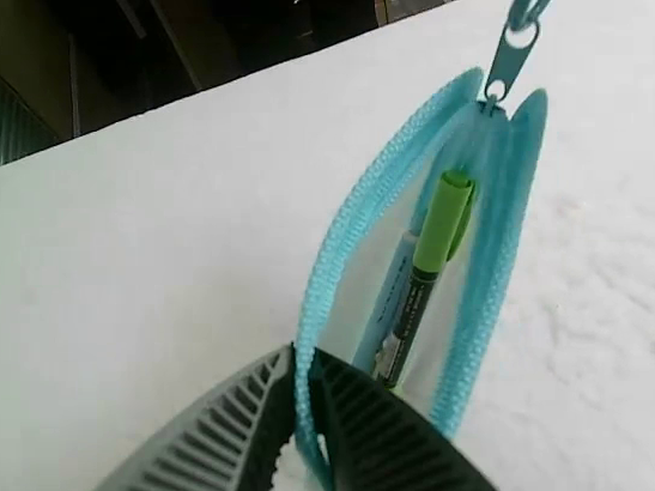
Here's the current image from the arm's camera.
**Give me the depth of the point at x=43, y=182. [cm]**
39.6

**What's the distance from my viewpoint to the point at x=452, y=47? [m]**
0.388

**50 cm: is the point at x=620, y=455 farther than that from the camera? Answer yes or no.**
No.

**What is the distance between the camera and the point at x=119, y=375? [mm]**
330

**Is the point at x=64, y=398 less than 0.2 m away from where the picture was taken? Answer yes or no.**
No.

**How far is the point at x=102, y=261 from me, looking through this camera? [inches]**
14.3

